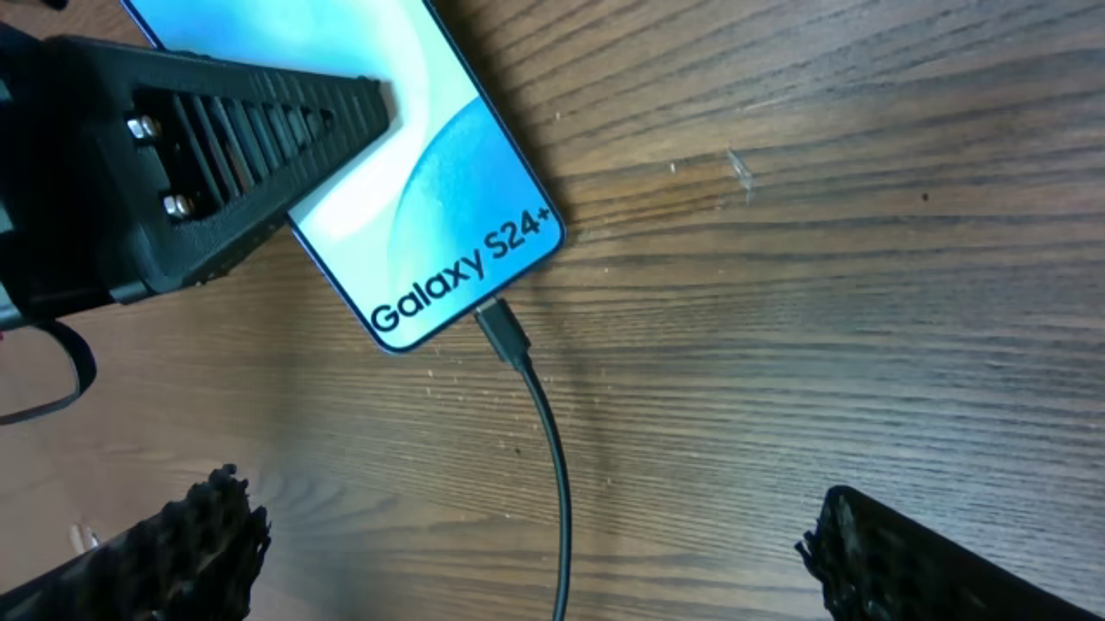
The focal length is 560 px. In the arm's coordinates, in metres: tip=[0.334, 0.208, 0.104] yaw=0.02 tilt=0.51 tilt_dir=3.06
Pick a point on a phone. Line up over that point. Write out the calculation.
Phone: pixel (432, 223)
Where the gripper would land: (716, 303)
Gap right in the image ≈ -0.085 m
Gap up in the image ≈ 0.025 m
Image right, in the arm's axes = (cos(yaw), sin(yaw)) = (cos(0.02), sin(0.02)) = (1.000, 0.020)
Image up, in the arm's axes = (-sin(yaw), cos(yaw)) = (-0.020, 1.000)
Move = gap right · image right + gap up · image up = -0.085 · (1.000, 0.020) + 0.025 · (-0.020, 1.000) = (-0.086, 0.023) m
Goal = tip + move = (0.334, 0.208) + (-0.086, 0.023) = (0.248, 0.231) m
Length of the move = √((-0.086)² + 0.023²) = 0.089 m
Lined up already (within 0.02 m)? 0.089 ≥ 0.02, so no
